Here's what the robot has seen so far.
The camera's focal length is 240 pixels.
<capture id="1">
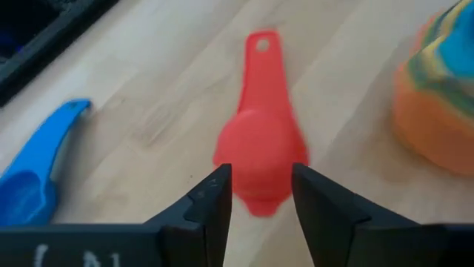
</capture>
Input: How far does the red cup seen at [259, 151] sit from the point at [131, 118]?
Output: 5.0 inches
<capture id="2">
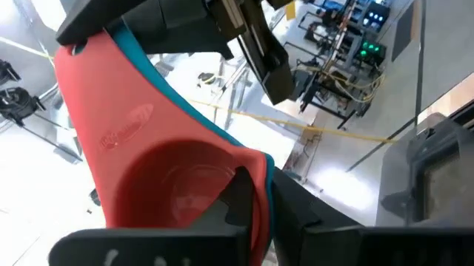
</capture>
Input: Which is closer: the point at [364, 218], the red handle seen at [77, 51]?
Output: the red handle seen at [77, 51]
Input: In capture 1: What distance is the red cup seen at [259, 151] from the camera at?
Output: 5.6 inches
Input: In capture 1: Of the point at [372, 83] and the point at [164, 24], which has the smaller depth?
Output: the point at [372, 83]
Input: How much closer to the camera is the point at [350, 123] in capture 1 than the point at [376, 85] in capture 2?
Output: 141.5 inches
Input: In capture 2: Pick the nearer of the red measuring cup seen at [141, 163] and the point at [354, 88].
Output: the red measuring cup seen at [141, 163]
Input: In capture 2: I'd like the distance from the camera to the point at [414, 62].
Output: 112.7 inches
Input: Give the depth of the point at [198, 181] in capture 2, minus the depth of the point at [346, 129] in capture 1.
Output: -2.0 inches
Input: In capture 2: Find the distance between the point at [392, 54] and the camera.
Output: 143.9 inches
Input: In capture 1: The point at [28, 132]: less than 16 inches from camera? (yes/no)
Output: yes
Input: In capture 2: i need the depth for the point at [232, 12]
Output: 4.8 inches
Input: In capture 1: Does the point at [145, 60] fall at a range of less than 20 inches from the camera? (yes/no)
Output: yes
